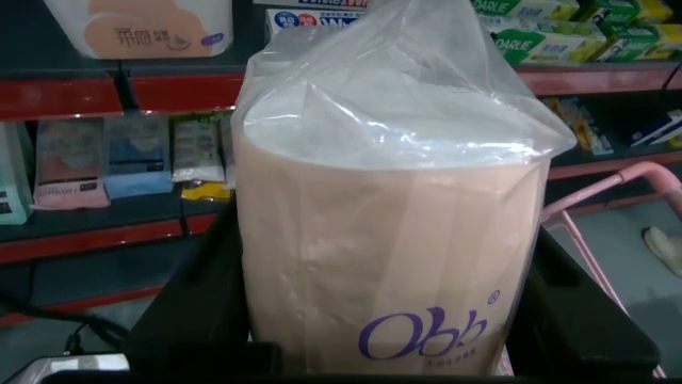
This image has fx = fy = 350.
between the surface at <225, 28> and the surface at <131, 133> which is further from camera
surface at <131, 133>

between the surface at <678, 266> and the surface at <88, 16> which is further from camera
surface at <678, 266>

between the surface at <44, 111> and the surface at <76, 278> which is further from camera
surface at <76, 278>

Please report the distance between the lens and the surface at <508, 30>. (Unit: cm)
44.8

